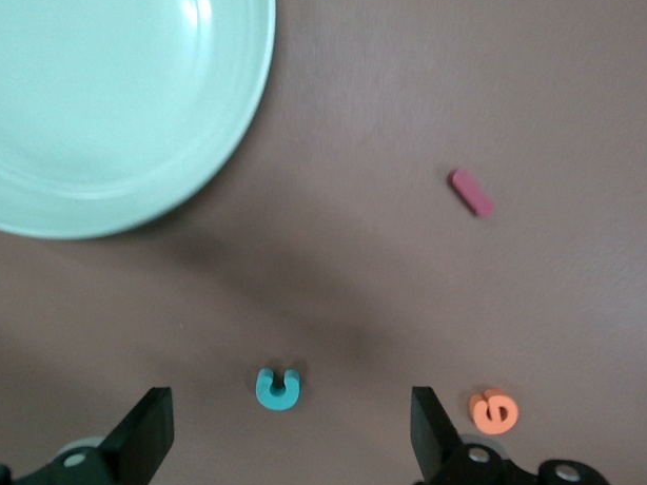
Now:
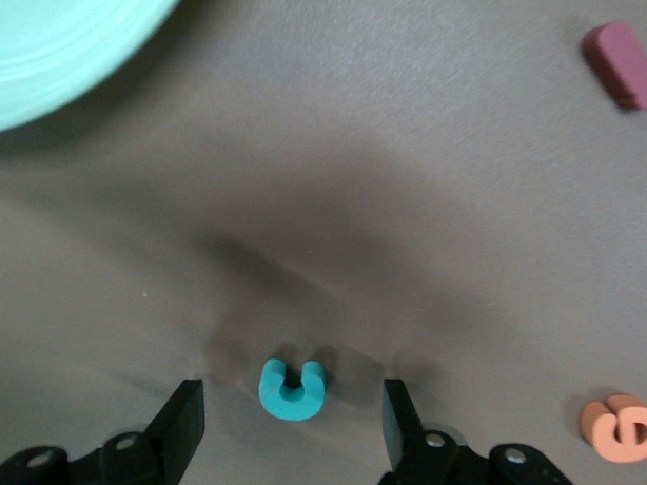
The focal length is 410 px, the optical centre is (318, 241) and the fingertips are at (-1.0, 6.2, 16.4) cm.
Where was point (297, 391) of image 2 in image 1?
[281, 389]
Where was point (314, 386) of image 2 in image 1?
[292, 385]
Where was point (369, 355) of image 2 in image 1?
[328, 364]
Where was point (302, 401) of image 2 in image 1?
[284, 396]
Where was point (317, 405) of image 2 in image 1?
[294, 398]
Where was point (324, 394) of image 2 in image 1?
[299, 391]
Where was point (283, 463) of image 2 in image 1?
[271, 441]
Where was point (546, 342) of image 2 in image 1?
[442, 354]
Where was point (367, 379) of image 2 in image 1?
[328, 379]
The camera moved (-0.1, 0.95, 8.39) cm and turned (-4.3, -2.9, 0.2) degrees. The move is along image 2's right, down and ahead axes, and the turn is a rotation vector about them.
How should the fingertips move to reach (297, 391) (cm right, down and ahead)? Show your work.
Match in image 1: (281, 389)
Lens distortion: small
Without the rotation = (281, 389) rotated by (4.3, 2.9, -0.2) degrees = (303, 355)
Parallax in y = 355 − 391 = -36 px
Pixels from centre = 355 − 241 = 114 px
Depth = (focal length × move down − pixels from centre × move ahead) ÷ parallax = (410 × 0.95 − 114 × 8.39) ÷ (-36) = (389.5 − 956.46) ÷ (-36) = -566.96 ÷ (-36) = 15.7 cm
Right of the camera = (x − centre x) × depth ÷ focal length = (297 − 318) × 15.7 ÷ 410 = -0.8 cm
Down from the camera = (y − centre y) × depth ÷ focal length = (391 − 241) × 15.7 ÷ 410 = 5.7 cm
Offset = (right, down, depth) − fingertips = (-0.8, 5.7, 15.7) − (-1.0, 6.2, 16.4) = (0.2, -0.5, -0.7) cm
If I closed now, would that point be between the fingertips? yes
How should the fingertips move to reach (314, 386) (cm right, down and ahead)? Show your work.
Match in image 1: (292, 385)
Lens distortion: small
Without the rotation = (292, 385) rotated by (4.3, 2.9, -0.2) degrees = (314, 351)
Parallax in y = 351 − 386 = -35 px
Pixels from centre = 351 − 241 = 110 px
Depth = (focal length × move down − pixels from centre × move ahead) ÷ parallax = (410 × 0.95 − 110 × 8.39) ÷ (-35) = (389.5 − 922.9) ÷ (-35) = -533.4 ÷ (-35) = 15.2 cm
Right of the camera = (x − centre x) × depth ÷ focal length = (314 − 318) × 15.2 ÷ 410 = -0.1 cm
Down from the camera = (y − centre y) × depth ÷ focal length = (386 − 241) × 15.2 ÷ 410 = 5.4 cm
Offset = (right, down, depth) − fingertips = (-0.1, 5.4, 15.2) − (-1.0, 6.2, 16.4) = (0.9, -0.8, -1.2) cm
If I closed now, would that point be between the fingertips? yes
